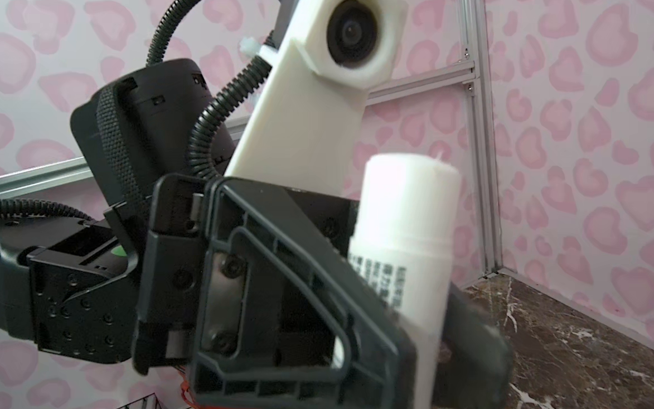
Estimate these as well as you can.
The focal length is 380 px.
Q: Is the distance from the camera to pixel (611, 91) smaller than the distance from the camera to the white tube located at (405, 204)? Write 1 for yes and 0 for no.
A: 0
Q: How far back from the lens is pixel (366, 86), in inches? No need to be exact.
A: 5 inches
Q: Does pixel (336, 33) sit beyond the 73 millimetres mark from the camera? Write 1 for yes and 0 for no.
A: 1
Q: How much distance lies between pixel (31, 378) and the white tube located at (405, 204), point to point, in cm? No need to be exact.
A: 75 centimetres
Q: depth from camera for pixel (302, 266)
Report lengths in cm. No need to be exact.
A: 10 centimetres
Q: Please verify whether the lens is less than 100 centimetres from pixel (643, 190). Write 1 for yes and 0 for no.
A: 1
